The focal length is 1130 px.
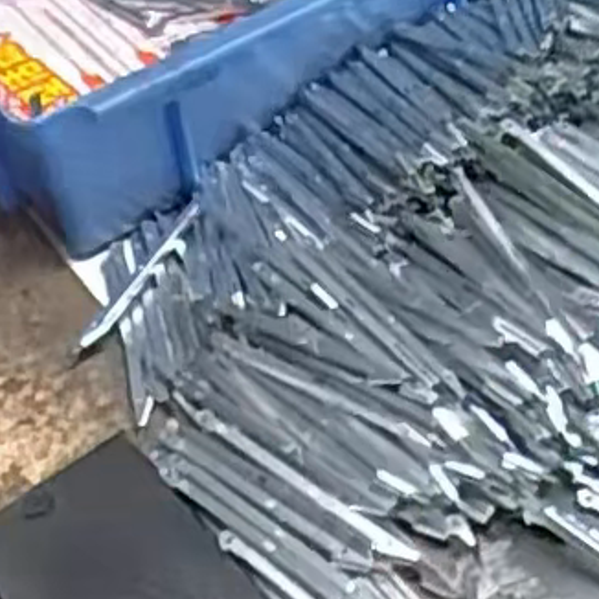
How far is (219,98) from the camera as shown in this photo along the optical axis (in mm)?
457

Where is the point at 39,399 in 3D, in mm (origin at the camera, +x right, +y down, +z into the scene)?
(-96, 36, 424)

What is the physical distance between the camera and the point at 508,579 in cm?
34.5

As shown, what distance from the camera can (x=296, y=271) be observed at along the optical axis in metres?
0.411

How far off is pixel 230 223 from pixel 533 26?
14.7cm

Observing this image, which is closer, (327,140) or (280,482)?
(280,482)

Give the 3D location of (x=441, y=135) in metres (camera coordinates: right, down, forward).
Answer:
(0.054, -0.063, 0.427)

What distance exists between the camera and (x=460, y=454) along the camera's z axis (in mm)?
360

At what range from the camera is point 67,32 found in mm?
617

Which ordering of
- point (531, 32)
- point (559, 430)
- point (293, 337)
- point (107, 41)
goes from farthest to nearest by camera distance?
1. point (107, 41)
2. point (531, 32)
3. point (293, 337)
4. point (559, 430)

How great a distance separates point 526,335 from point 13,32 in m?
0.386

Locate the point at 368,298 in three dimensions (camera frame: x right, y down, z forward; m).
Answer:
(0.024, 0.000, 0.398)

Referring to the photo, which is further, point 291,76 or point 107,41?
point 107,41

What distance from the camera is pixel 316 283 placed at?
1.326 feet

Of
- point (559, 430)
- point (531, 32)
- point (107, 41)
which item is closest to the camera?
point (559, 430)

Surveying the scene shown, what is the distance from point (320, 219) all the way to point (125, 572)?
14.8 cm

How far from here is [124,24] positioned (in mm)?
605

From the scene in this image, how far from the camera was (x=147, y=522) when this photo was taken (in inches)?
14.53

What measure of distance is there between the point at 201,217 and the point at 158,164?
2.8 cm

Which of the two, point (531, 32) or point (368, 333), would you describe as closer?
point (368, 333)

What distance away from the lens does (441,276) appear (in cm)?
40.0

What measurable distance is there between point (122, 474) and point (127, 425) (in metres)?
0.025

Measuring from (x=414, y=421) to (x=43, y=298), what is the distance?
0.177 meters
